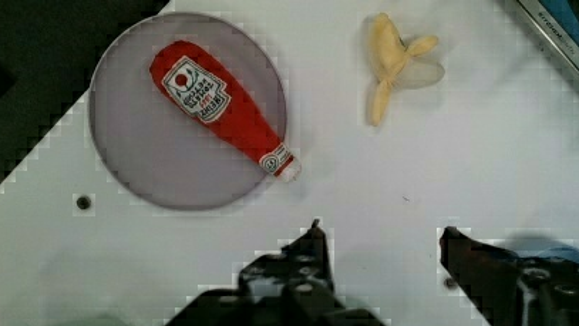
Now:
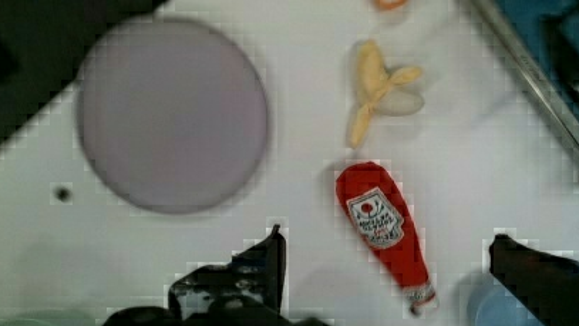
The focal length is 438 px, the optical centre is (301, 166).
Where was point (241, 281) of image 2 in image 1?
on the gripper
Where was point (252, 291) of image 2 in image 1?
on the gripper
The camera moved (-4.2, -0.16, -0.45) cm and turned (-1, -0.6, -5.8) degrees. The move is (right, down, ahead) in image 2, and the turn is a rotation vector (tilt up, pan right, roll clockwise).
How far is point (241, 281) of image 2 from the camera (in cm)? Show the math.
In image 1: it moves with the camera, so can't triangulate
Estimated depth ≈ 11.9 cm
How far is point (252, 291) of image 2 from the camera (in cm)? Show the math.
In image 1: it moves with the camera, so can't triangulate
Estimated depth ≈ 11.1 cm
